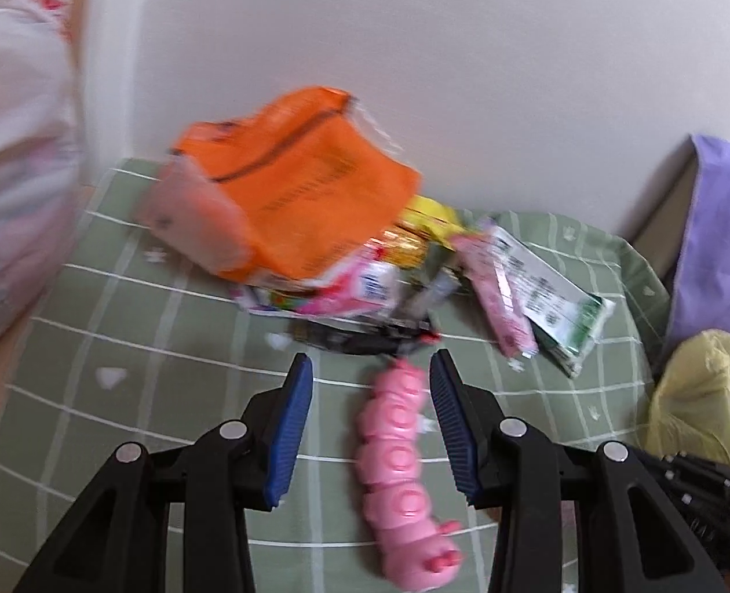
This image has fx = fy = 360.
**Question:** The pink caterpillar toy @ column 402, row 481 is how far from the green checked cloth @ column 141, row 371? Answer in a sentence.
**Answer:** distance from the green checked cloth @ column 141, row 371 to the pink caterpillar toy @ column 402, row 481 is roughly 14.8 cm

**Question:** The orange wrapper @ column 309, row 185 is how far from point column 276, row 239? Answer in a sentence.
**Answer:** distance from point column 276, row 239 to the orange wrapper @ column 309, row 185 is roughly 4.3 cm

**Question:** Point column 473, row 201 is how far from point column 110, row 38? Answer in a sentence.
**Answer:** distance from point column 110, row 38 to point column 473, row 201 is roughly 36.5 cm

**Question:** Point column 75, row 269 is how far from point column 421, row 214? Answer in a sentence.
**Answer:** distance from point column 421, row 214 to point column 75, row 269 is roughly 27.0 cm

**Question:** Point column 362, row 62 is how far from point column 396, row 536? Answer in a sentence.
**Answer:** distance from point column 396, row 536 to point column 362, row 62 is roughly 31.5 cm

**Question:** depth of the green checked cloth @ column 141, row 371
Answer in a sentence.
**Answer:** The green checked cloth @ column 141, row 371 has a depth from the camera of 16.2 cm.

